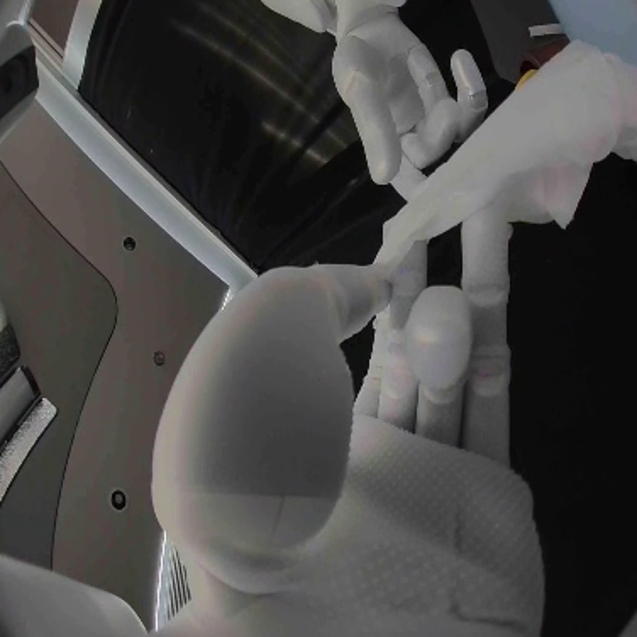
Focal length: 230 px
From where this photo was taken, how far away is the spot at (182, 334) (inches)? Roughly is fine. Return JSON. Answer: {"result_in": 45}
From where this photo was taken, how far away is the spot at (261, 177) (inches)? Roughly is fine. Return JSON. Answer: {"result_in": 46}
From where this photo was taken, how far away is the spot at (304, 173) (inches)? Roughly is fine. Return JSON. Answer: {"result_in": 45}
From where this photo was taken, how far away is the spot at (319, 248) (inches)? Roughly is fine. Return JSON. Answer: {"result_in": 48}
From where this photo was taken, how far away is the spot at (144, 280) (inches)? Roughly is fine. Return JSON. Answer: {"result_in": 40}
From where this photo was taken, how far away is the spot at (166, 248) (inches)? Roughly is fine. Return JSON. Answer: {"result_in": 45}
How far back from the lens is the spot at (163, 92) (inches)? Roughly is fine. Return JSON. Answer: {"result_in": 34}
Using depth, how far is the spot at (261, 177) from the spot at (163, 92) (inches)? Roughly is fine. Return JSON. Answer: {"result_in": 28}
